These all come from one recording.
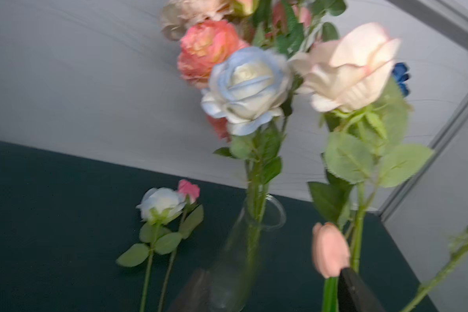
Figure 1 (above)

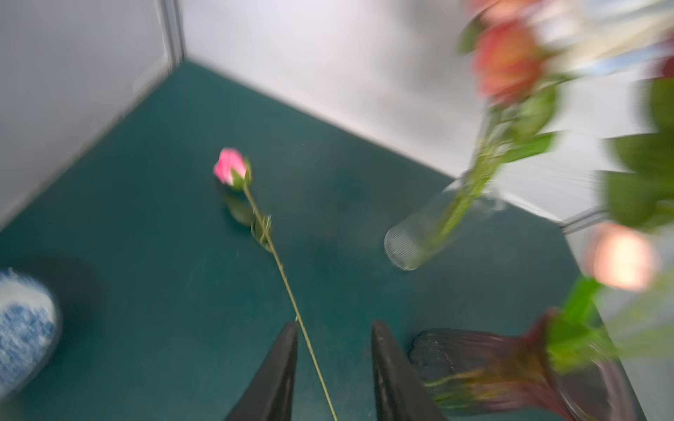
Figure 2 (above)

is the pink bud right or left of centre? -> Left.
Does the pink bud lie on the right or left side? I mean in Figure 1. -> Right.
